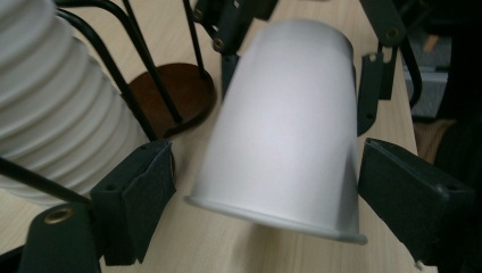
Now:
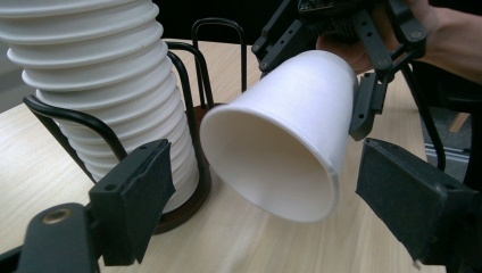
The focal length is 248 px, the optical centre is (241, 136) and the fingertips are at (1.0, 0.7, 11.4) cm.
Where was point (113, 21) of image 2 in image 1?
out of view
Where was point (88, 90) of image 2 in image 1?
out of view
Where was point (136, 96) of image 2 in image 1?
[34, 85]
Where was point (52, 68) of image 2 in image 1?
out of view
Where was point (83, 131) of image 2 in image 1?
out of view
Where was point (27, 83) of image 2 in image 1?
out of view
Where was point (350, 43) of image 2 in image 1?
out of view
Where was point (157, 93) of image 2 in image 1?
[65, 75]
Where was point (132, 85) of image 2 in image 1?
[19, 72]
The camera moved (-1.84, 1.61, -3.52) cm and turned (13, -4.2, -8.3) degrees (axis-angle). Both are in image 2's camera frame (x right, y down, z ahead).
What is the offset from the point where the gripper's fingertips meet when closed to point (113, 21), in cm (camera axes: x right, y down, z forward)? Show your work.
In image 1: out of view, so can't triangulate
Estimated depth ~ 12.5 cm
Right of the camera = (x - centre x) * depth / focal length = (113 - 241) * 12.5 / 248 = -6.5 cm
Down from the camera = (y - centre y) * depth / focal length = (21 - 136) * 12.5 / 248 = -5.8 cm
From the fingertips = (right, down, depth) - fingertips = (-6.5, -5.8, 12.5) - (1.0, 0.7, 11.4) = (-7.5, -6.5, 1.1) cm
If I closed now, would that point be between the fingertips? no
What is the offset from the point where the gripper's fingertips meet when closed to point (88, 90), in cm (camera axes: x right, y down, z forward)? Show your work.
In image 1: out of view, so can't triangulate
Estimated depth ~ 13.6 cm
Right of the camera = (x - centre x) * depth / focal length = (88 - 241) * 13.6 / 248 = -8.4 cm
Down from the camera = (y - centre y) * depth / focal length = (90 - 136) * 13.6 / 248 = -2.5 cm
From the fingertips = (right, down, depth) - fingertips = (-8.4, -2.5, 13.6) - (1.0, 0.7, 11.4) = (-9.4, -3.2, 2.2) cm
If I closed now, would that point be between the fingertips? no
